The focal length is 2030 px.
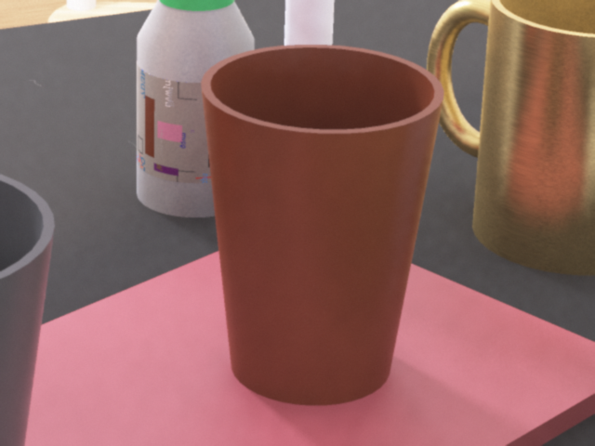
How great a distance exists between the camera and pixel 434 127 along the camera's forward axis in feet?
2.085

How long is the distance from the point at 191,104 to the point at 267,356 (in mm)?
163

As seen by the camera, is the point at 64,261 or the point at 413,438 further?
the point at 64,261

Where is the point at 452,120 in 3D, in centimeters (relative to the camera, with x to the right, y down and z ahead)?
(6.3, -4.2, 83.0)

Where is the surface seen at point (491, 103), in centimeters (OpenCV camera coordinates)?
(7.4, -4.5, 77.4)

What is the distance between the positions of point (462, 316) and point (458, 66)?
0.902 ft

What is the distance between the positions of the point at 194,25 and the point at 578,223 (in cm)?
16.5

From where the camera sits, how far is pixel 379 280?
0.645m

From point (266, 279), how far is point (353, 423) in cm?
5.6

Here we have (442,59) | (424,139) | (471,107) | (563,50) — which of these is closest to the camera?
(424,139)

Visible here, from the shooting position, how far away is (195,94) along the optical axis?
2.585 ft

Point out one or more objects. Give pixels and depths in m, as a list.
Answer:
- cup [317,211]: 0.624 m

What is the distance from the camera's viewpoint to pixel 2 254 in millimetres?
583

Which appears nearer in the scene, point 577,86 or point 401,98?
point 401,98

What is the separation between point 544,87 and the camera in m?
0.749

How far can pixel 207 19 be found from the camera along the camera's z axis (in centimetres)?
78.3

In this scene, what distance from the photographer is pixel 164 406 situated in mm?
659

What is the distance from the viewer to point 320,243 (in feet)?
2.067
